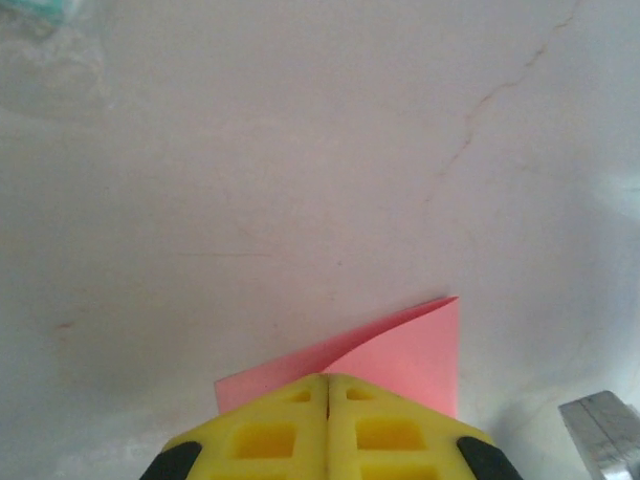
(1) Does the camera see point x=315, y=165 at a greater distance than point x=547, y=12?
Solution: no
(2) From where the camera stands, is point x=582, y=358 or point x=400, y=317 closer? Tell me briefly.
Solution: Point x=400, y=317 is closest.
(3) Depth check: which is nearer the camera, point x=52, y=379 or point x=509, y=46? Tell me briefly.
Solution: Point x=52, y=379.
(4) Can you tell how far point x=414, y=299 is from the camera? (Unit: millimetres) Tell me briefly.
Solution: Its depth is about 152 mm.
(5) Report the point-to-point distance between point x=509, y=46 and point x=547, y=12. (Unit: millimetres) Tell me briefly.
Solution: Approximately 33 mm.
